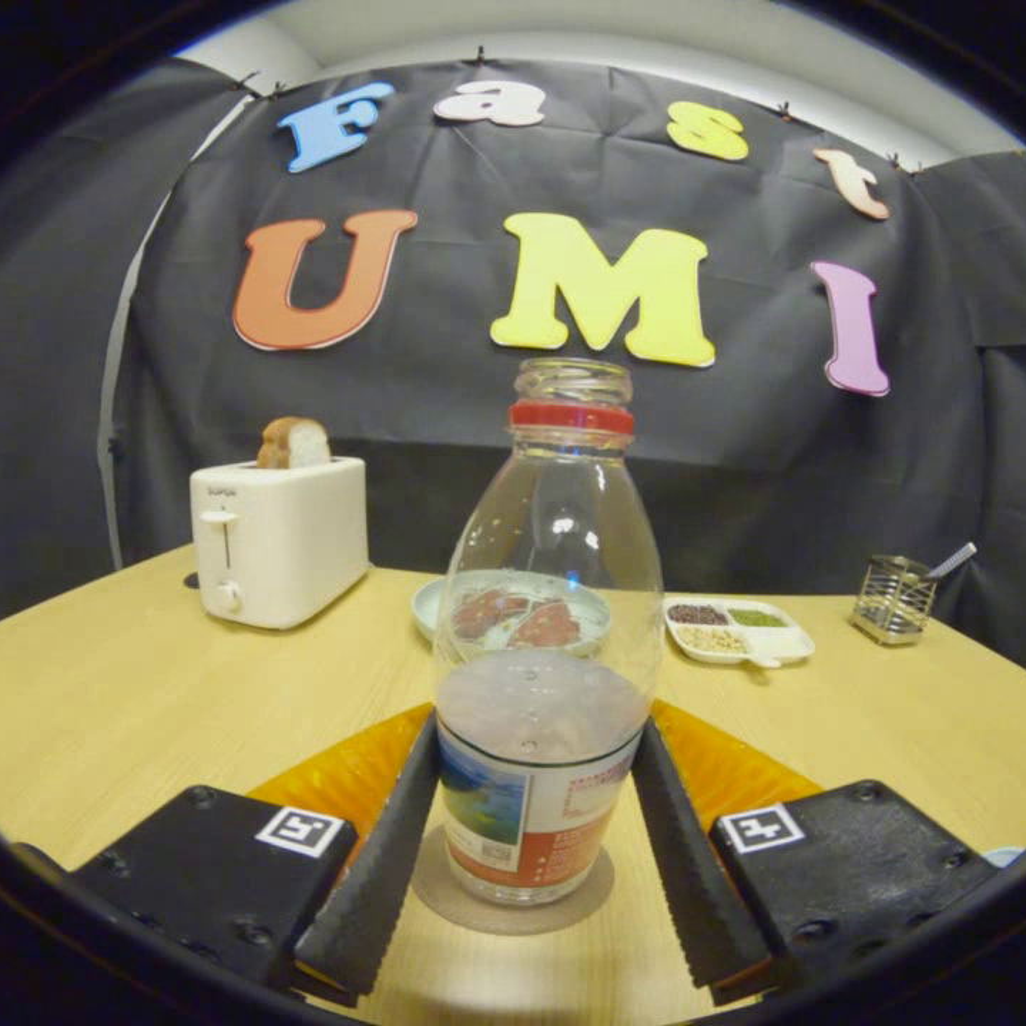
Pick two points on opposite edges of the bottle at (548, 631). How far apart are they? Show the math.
True span ≈ 5.6 cm
Opposite edges: (435, 631), (661, 631)
Apparent span = 661 - 435 = 226 px
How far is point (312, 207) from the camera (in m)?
0.575
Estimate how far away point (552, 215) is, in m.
0.606
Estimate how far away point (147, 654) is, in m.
0.308
